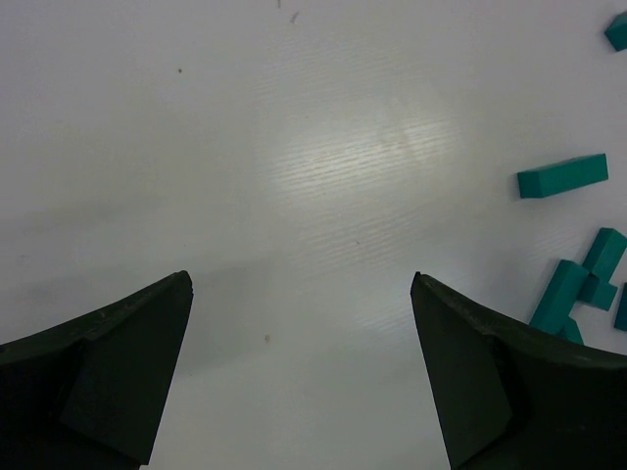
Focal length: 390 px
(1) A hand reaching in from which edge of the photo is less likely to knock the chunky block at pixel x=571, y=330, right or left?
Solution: Left
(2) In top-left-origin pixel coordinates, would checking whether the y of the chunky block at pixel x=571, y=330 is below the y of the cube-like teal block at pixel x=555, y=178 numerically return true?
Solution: No
